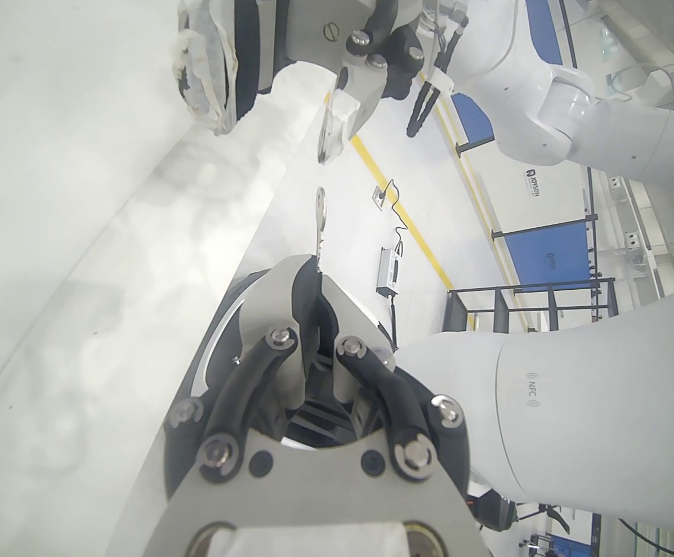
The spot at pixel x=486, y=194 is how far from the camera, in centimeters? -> Approx. 335.8 centimeters.
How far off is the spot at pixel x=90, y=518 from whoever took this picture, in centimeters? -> Approx. 15.4 centimeters.
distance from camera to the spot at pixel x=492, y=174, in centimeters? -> Approx. 312.5 centimeters.
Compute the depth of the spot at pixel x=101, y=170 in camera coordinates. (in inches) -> Approx. 7.1 inches.
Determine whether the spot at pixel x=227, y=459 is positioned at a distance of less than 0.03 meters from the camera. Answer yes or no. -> No.
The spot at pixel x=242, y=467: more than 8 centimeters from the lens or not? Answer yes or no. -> No.
